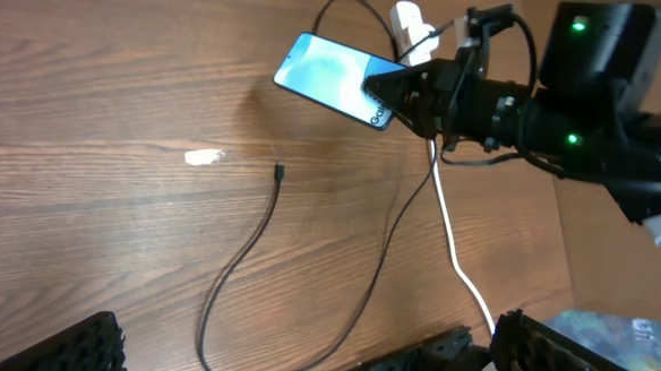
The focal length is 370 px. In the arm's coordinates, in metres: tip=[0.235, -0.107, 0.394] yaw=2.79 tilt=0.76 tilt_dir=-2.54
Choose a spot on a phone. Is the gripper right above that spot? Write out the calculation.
Phone: at (325, 69)
Going straight down, the gripper lands at: (138, 271)
Gap right in the picture ≈ 0.168 m
Gap up in the picture ≈ 0.238 m
Picture right, in the arm's axes = (cos(yaw), sin(yaw)) = (cos(2.79), sin(2.79)) = (-0.939, 0.344)
Picture up, in the arm's axes = (-sin(yaw), cos(yaw)) = (-0.344, -0.939)
Move = gap right * picture right + gap up * picture up = 0.168 * (-0.939, 0.344) + 0.238 * (-0.344, -0.939) = (-0.240, -0.166) m
Target = tip + move = (0.235, -0.107) + (-0.240, -0.166) = (-0.005, -0.273) m
Distance to move = sqrt((-0.240)^2 + (-0.166)^2) = 0.292 m
Lined up (within 0.02 m)? 0.292 >= 0.02, so no
